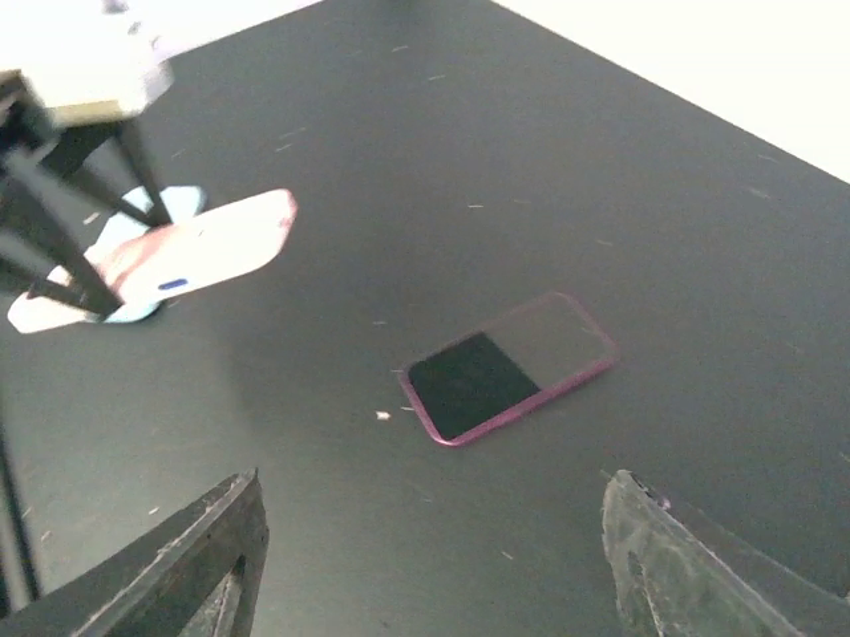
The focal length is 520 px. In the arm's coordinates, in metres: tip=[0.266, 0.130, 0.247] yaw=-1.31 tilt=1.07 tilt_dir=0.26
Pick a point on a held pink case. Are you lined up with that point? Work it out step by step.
Held pink case: pixel (214, 247)
Where the gripper would land if lowered straight down: (434, 625)
Offset right in the picture ≈ -0.112 m
Offset up in the picture ≈ 0.156 m
Picture right, in the arm's axes = (cos(yaw), sin(yaw)) = (cos(-1.31), sin(-1.31)) = (0.258, -0.966)
Picture up, in the arm's axes = (-sin(yaw), cos(yaw)) = (0.966, 0.258)
Move = offset right · picture right + offset up · picture up = -0.112 · (0.258, -0.966) + 0.156 · (0.966, 0.258) = (0.122, 0.148) m
New position = tip + move = (0.266, 0.130) + (0.122, 0.148) = (0.388, 0.278) m
Distance to move = √(0.122² + 0.148²) = 0.192 m
Lined up (within 0.02 m)? 0.192 ≥ 0.02, so no
